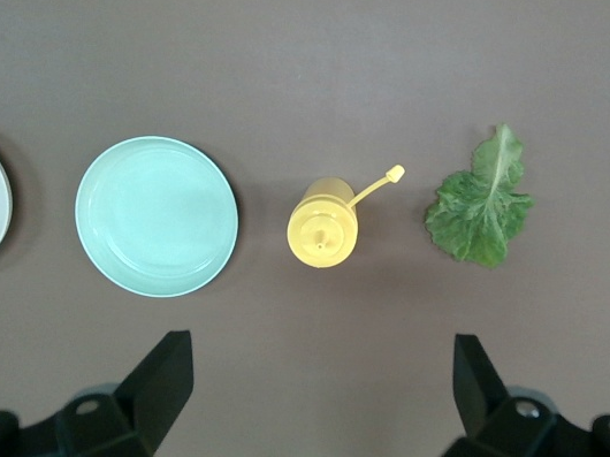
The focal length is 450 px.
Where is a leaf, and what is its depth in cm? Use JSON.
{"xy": [482, 205], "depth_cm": 53.4}
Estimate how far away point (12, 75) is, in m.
0.539
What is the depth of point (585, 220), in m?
0.552
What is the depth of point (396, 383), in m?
0.585
